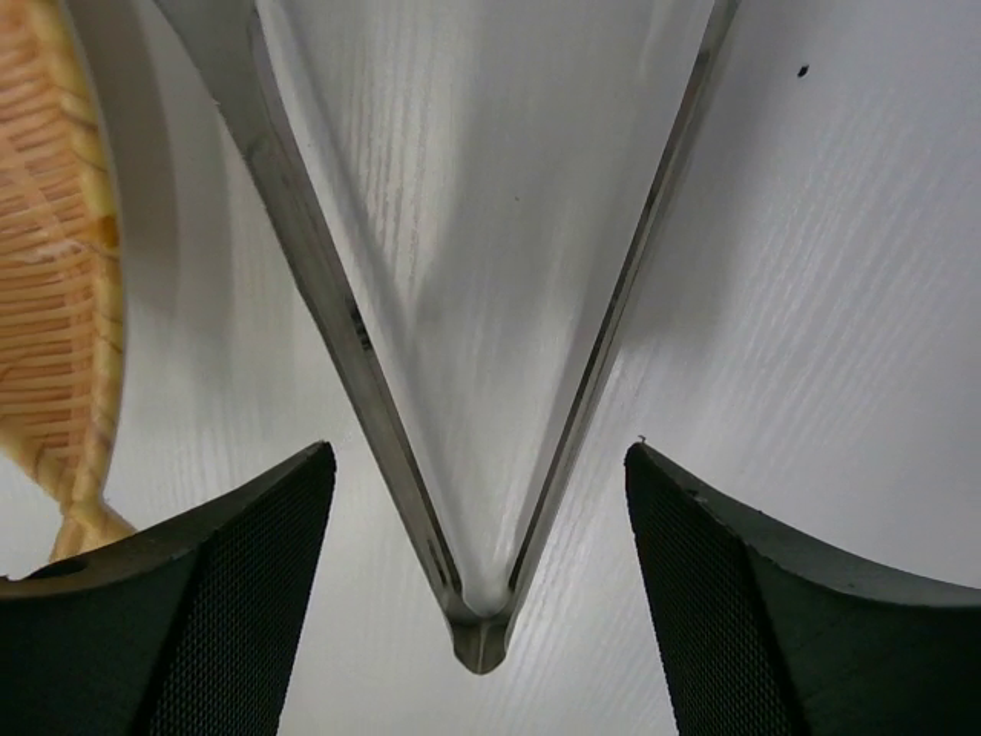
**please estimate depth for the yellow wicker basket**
Relative to the camera, the yellow wicker basket sits at a depth of 16.9 centimetres.

